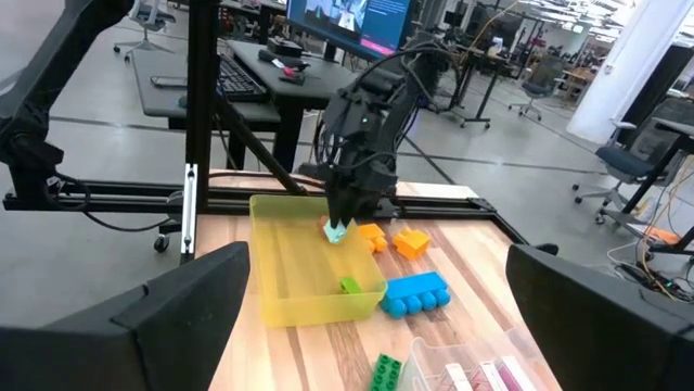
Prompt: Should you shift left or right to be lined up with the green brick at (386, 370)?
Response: Right.

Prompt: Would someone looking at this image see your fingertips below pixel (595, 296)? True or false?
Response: False.

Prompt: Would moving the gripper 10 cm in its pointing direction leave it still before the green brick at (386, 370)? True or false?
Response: True.

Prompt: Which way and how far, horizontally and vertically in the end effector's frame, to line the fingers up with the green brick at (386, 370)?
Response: 4.1 cm to the right / 32.0 cm down.

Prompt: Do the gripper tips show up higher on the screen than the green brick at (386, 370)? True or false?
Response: True.

